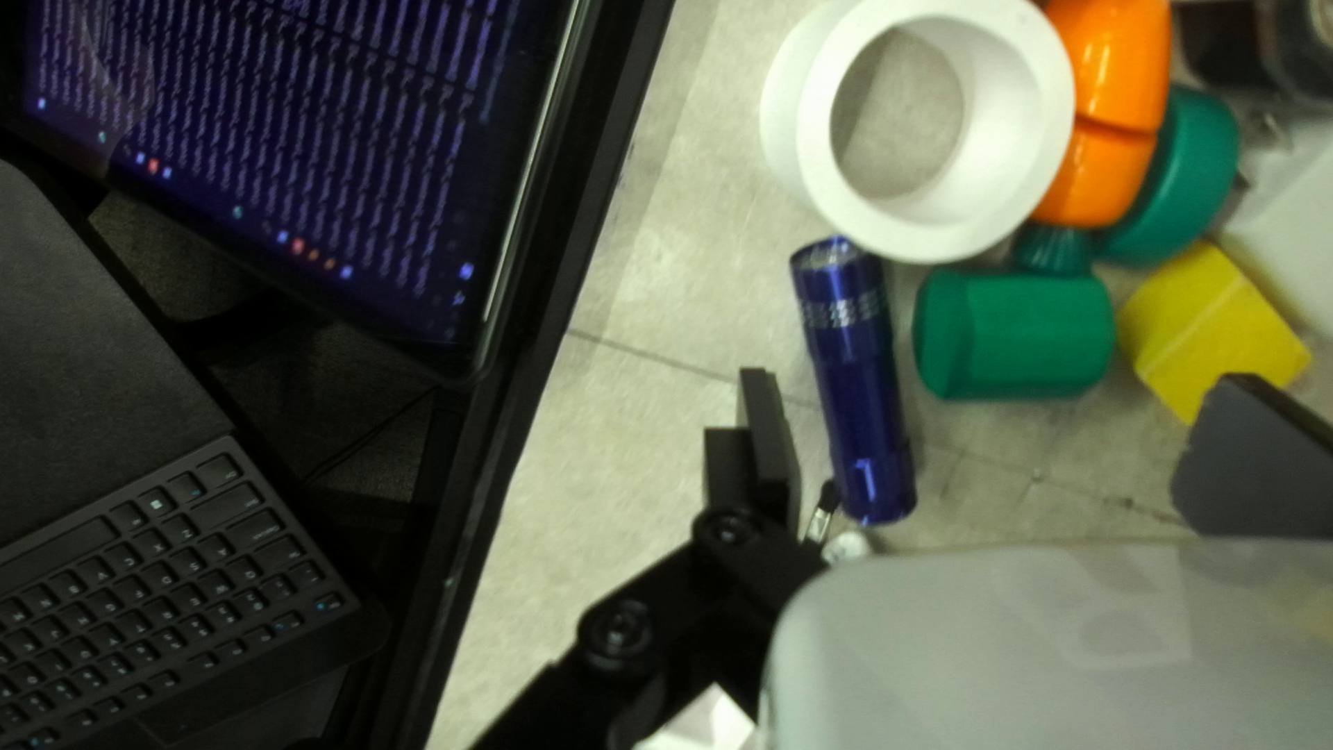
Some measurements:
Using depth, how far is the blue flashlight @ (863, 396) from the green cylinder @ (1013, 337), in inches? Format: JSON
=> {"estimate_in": 1.7}
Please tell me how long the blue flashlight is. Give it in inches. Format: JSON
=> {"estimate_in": 3.6}
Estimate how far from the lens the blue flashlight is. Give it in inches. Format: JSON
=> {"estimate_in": 8.5}
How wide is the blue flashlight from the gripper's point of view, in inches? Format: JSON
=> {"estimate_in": 0.9}
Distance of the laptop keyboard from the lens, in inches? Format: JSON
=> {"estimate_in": 16.8}
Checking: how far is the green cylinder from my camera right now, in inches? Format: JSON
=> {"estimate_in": 7.7}
